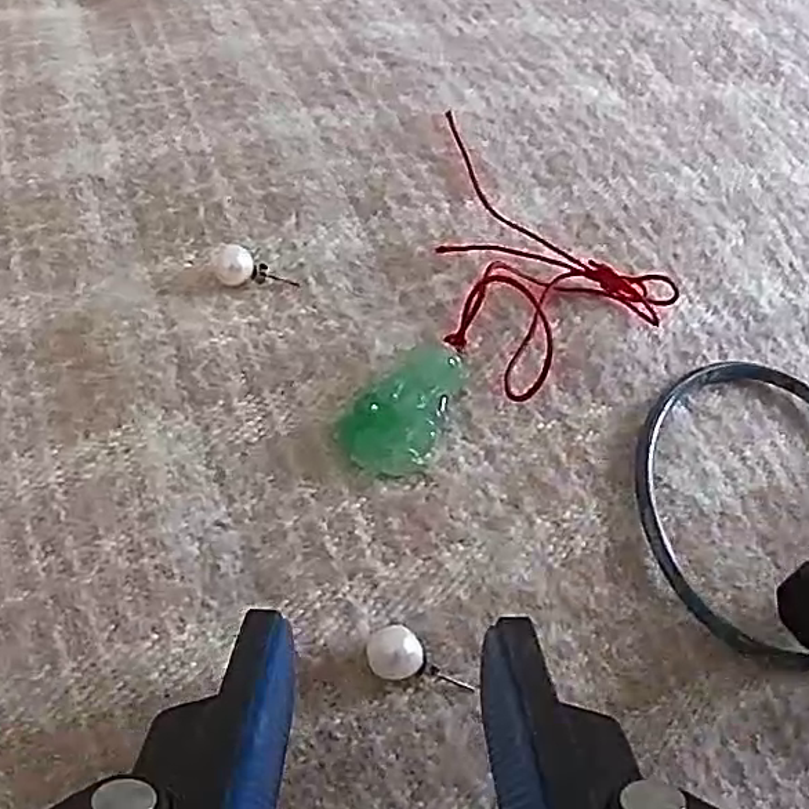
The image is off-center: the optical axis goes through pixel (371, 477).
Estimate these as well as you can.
In the camera's frame, with x right, y down, z forward, what is the (x, y, z) position of the green pendant in mm?
Answer: (2, 2, 157)
